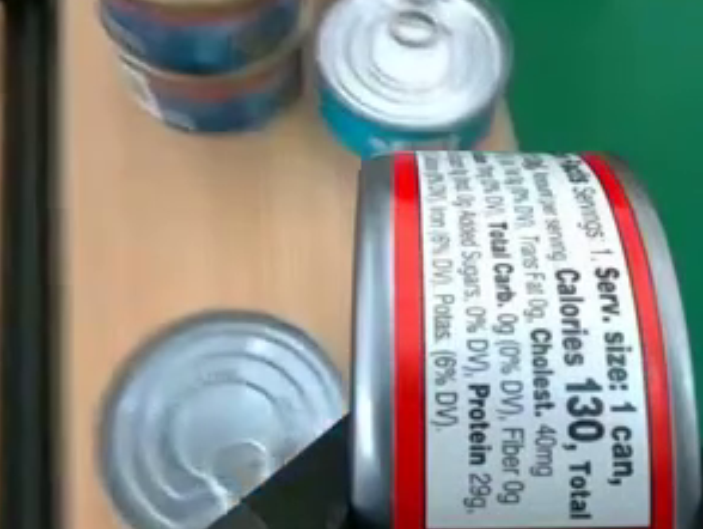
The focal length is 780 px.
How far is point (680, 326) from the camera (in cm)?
8.2
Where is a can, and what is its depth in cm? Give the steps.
Pixel: (527, 439)
Edge pixels: (352, 436), (697, 436)
Size in pixels = 697 − 352 = 345 px
True size ≈ 3.5 cm
Depth = focal length × true size / size in pixels = 780 × 3.5 / 345 = 7.9 cm
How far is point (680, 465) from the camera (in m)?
0.076
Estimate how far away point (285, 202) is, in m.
0.331
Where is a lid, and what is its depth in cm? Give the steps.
Pixel: (223, 400)
Edge pixels: (108, 492), (302, 332)
Size in pixels = √((302 − 108)² + (492 − 332)²) = 251 px
True size ≈ 7.3 cm
Depth = focal length × true size / size in pixels = 780 × 7.3 / 251 = 22.7 cm
